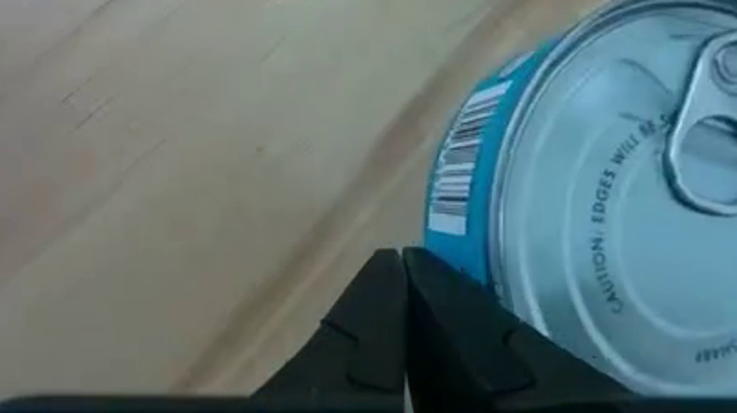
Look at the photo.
> How much distance separates the camera from pixel (x=472, y=211)? Give it in inches.
It's roughly 3.7 inches from the lens.
> Estimate depth: pixel (x=141, y=123). Give it in inches.
That's 4.2 inches.
> What's the as-the-crow-flies distance from pixel (x=555, y=92) to pixel (x=414, y=309)? Give it in inches.
It comes to 1.6 inches.
> i need the depth for pixel (x=386, y=15)
Give it in inches.
4.6 inches, roughly.
> depth of pixel (x=555, y=92)
Give it in inches.
Approximately 3.7 inches.
> Has pixel (x=414, y=309) got more than 8 inches of space between it and the camera?
no
